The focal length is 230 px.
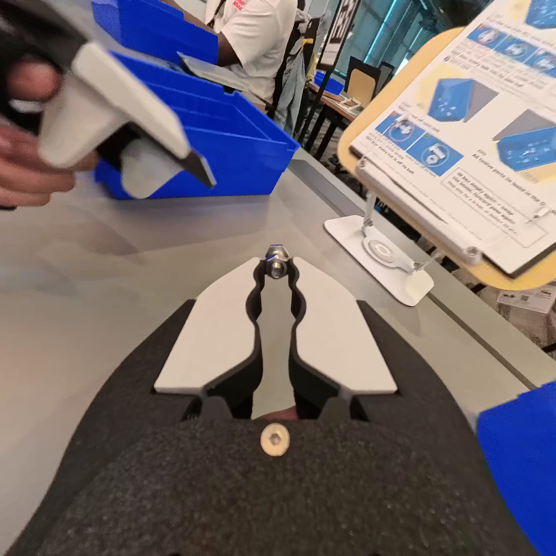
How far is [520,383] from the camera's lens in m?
0.375

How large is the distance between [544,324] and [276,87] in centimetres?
346.2

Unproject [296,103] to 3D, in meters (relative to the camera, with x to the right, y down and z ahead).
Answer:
(0.096, -0.907, 1.215)

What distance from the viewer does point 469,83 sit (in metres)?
0.315

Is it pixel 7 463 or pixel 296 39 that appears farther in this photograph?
pixel 296 39

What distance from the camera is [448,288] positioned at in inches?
19.74

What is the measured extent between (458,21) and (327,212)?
7457 millimetres

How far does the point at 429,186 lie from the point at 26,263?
1.504 ft

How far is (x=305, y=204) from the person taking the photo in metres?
0.498

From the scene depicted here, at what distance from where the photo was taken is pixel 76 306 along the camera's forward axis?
0.646 feet

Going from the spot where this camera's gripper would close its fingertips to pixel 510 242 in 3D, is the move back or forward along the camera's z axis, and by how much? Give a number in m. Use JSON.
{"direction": "forward", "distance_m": 0.138}

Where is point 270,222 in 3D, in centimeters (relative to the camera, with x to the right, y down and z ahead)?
(-1.3, -9.5, 39.8)

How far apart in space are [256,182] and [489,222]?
339 mm

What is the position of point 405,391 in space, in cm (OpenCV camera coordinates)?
(3.4, 3.0, 6.2)

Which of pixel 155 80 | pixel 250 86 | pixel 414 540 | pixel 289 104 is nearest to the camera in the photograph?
pixel 414 540

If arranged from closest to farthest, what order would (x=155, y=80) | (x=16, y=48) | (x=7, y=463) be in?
(x=16, y=48) → (x=7, y=463) → (x=155, y=80)

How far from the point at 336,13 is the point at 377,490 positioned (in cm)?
150.0

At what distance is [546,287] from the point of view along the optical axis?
166.9 centimetres

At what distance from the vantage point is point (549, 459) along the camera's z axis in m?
0.188

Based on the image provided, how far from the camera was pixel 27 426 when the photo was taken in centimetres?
14.3

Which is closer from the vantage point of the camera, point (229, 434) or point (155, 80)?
point (229, 434)

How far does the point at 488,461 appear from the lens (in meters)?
0.234

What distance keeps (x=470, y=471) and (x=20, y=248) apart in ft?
1.058

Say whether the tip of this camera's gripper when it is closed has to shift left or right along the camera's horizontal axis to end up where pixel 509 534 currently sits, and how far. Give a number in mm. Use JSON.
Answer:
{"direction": "right", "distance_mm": 41}

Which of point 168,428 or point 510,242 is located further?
point 510,242

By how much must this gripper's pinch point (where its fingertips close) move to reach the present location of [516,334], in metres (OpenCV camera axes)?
(0.496, 0.127, 0.342)

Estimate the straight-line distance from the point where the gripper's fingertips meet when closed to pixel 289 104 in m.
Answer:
1.406
